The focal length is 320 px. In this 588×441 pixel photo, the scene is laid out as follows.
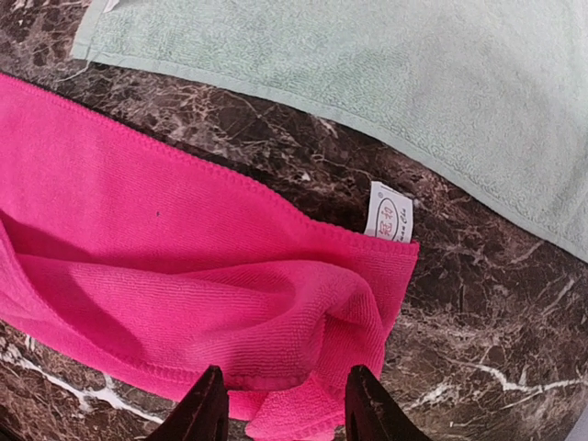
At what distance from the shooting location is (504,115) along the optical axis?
0.15m

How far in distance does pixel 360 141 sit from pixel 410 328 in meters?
0.11

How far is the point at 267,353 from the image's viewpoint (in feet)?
0.34

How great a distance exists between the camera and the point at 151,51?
143 millimetres

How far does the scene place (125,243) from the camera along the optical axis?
0.490ft

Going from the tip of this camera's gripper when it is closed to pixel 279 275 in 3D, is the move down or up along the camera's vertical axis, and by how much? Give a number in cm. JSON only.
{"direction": "up", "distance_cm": 2.9}

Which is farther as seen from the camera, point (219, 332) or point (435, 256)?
point (435, 256)

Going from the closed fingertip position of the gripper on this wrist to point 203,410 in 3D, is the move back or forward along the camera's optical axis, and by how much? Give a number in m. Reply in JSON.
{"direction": "back", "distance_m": 0.026}

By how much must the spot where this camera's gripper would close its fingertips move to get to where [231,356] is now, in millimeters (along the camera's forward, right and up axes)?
(14, -20, 2)

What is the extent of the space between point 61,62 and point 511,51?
0.29m

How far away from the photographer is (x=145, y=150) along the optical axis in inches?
5.78

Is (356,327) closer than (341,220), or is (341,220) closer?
(356,327)

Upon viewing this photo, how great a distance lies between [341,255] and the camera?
0.14 metres

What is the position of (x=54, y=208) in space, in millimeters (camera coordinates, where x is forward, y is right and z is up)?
(147, -132, 7)

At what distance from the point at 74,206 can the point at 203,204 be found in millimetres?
76

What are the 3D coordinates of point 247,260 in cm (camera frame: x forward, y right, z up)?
(14.7, -1.8, -1.9)

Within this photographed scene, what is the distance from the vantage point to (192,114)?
0.15m

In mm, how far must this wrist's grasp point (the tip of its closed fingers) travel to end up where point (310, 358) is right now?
18

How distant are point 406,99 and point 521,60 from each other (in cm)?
10.3

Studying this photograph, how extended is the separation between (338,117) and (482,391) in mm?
203

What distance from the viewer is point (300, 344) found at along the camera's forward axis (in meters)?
0.11

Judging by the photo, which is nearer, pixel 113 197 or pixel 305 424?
pixel 305 424

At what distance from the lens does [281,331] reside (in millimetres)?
108

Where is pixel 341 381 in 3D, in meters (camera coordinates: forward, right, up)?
(0.122, 0.024, -0.069)

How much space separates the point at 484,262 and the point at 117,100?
9.03 inches
